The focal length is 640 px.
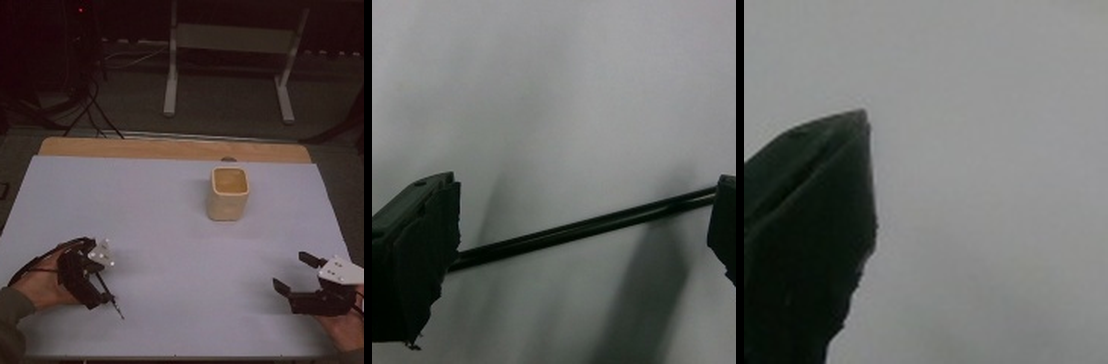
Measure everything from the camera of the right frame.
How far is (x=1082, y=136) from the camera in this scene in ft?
0.69

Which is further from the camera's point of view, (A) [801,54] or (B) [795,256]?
(A) [801,54]

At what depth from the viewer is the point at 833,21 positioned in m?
0.27

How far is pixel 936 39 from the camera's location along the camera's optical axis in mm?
254

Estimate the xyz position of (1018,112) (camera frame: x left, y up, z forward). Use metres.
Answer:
(-0.032, 0.024, 0.221)

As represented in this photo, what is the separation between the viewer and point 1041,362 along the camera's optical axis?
16.4cm

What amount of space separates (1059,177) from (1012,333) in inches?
2.12

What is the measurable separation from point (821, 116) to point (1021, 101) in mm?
69

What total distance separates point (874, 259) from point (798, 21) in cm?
12.4

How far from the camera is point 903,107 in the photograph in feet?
0.76

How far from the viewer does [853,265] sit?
93 millimetres

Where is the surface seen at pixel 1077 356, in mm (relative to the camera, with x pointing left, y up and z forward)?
(-39, -45, 163)

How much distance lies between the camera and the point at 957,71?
0.24 m

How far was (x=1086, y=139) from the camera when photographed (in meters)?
0.21

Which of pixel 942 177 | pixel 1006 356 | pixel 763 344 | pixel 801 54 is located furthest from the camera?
pixel 801 54

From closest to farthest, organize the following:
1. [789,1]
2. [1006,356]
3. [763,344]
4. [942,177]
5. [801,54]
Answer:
[763,344] < [1006,356] < [942,177] < [801,54] < [789,1]

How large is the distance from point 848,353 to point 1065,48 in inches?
5.34

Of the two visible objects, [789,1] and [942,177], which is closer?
[942,177]

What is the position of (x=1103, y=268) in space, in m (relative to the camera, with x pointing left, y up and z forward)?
(-0.050, -0.025, 0.177)

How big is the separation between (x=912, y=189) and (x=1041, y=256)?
48 mm

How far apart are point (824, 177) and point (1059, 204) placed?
4.79 inches

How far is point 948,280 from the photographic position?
18.4 centimetres

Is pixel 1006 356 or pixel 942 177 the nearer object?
pixel 1006 356
